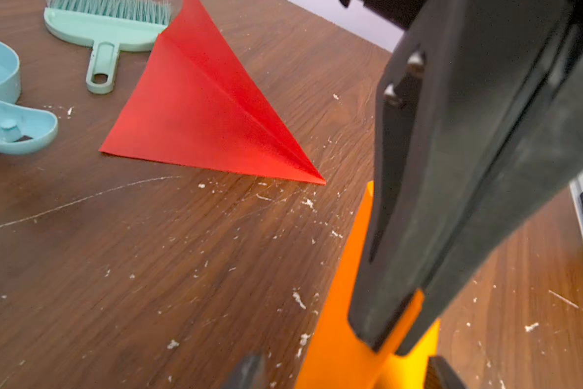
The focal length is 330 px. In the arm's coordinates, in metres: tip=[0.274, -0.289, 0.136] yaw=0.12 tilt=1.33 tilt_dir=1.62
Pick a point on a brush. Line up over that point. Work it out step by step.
Brush: pixel (113, 24)
Going straight down, the gripper lands at: (340, 361)
Gap right in the picture ≈ -0.233 m
Gap up in the picture ≈ 0.339 m
Picture right, in the arm's axes = (cos(yaw), sin(yaw)) = (cos(0.12), sin(0.12)) = (0.993, 0.120)
Picture up, in the arm's axes = (-sin(yaw), cos(yaw)) = (-0.120, 0.993)
Move = gap right × picture right + gap up × picture up = -0.233 × (0.993, 0.120) + 0.339 × (-0.120, 0.993) = (-0.272, 0.309) m
Target = tip + move = (0.274, -0.289) + (-0.272, 0.309) = (0.002, 0.020) m
Length of the move = √((-0.272)² + 0.309²) = 0.412 m
Lined up before the move (within 0.02 m)? 0.412 ≥ 0.02, so no
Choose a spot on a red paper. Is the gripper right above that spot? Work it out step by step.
Red paper: pixel (198, 116)
Going straight down, the gripper lands at: (340, 361)
Gap right in the picture ≈ -0.112 m
Gap up in the picture ≈ 0.239 m
Picture right, in the arm's axes = (cos(yaw), sin(yaw)) = (cos(0.12), sin(0.12)) = (0.993, 0.120)
Picture up, in the arm's axes = (-sin(yaw), cos(yaw)) = (-0.120, 0.993)
Move = gap right × picture right + gap up × picture up = -0.112 × (0.993, 0.120) + 0.239 × (-0.120, 0.993) = (-0.140, 0.224) m
Target = tip + move = (0.274, -0.289) + (-0.140, 0.224) = (0.134, -0.065) m
Length of the move = √((-0.140)² + 0.224²) = 0.264 m
Lined up (within 0.02 m)? 0.264 ≥ 0.02, so no
